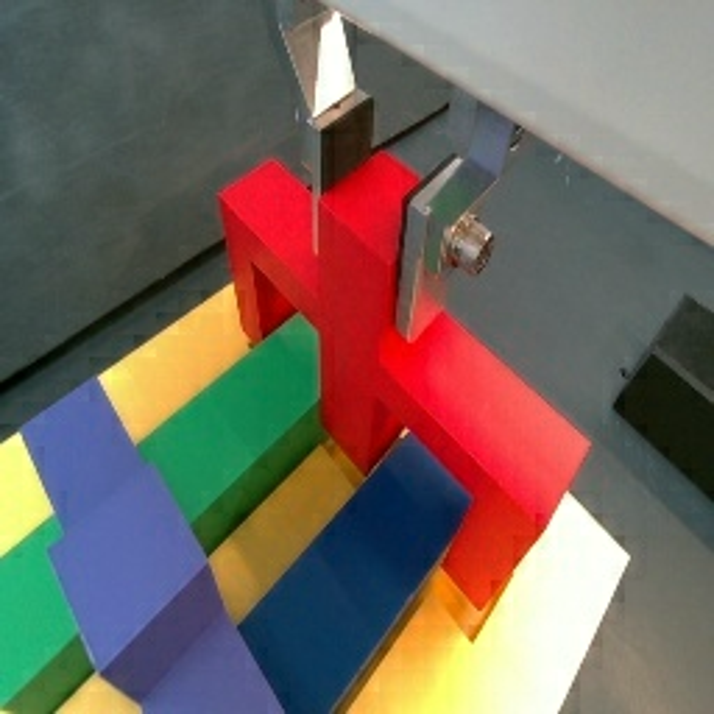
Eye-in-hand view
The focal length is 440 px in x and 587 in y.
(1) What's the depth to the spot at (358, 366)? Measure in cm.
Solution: about 15.8 cm
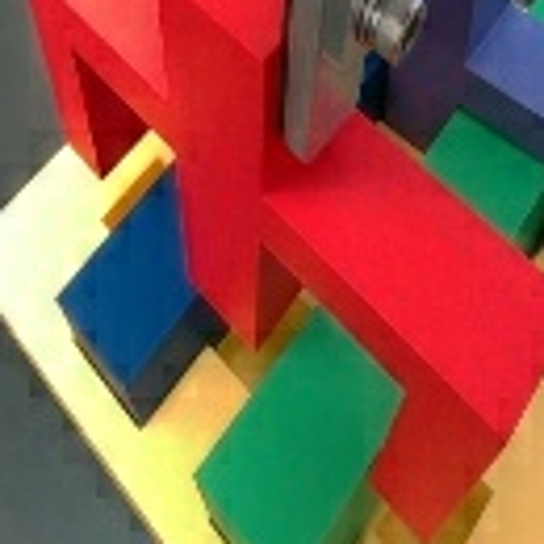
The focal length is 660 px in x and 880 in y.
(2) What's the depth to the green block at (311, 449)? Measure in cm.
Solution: about 17.7 cm
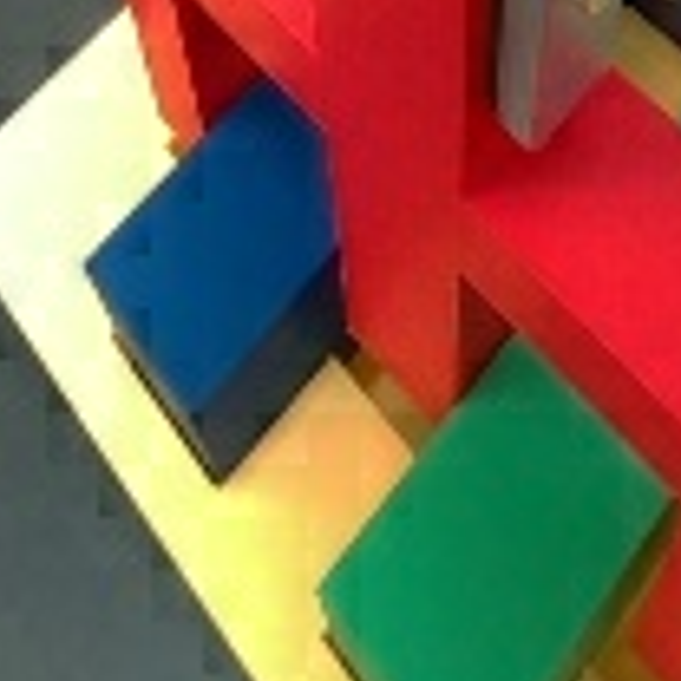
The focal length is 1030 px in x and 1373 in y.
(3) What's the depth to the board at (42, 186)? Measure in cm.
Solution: about 25.5 cm
